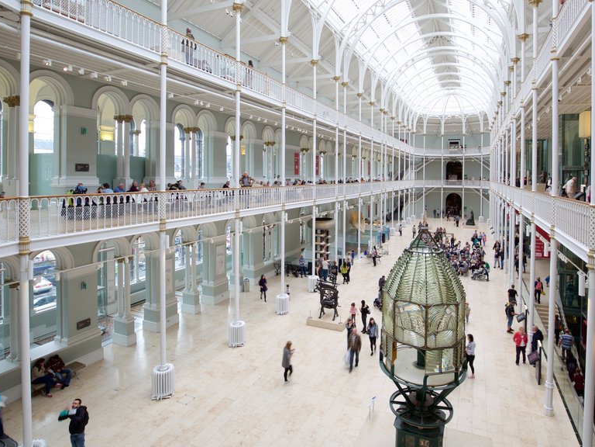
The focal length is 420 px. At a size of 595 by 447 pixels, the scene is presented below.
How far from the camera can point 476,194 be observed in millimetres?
49183

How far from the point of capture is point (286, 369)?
35.6ft

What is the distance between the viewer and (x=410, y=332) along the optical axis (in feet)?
14.3

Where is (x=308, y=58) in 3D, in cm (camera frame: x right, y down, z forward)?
(51, -705, 1818)

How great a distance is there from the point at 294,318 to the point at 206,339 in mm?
3343

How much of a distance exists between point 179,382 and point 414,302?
8727mm

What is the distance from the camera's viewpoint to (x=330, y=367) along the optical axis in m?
11.7

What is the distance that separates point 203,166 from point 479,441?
48.8 ft

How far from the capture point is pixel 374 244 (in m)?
29.2

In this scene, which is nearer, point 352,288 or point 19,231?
point 19,231

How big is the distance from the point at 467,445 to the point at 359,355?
5336 millimetres

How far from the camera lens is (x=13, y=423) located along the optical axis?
9.79 m

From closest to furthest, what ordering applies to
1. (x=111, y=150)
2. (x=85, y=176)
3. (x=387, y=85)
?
(x=85, y=176) → (x=111, y=150) → (x=387, y=85)

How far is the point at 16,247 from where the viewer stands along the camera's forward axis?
7.44 m

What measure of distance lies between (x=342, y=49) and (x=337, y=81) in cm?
150

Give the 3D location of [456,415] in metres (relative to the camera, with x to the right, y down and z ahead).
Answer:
(3.49, 4.20, 9.09)

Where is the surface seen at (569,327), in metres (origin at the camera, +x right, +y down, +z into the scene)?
(9.28, 3.55, 13.89)

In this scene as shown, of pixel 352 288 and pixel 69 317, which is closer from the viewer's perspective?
pixel 69 317

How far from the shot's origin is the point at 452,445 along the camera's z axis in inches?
278

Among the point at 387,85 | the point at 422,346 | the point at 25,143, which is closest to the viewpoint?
the point at 422,346

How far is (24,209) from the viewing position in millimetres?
7442

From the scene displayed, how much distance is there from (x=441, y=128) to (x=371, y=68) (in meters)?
24.7

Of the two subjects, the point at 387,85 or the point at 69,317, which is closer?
the point at 69,317
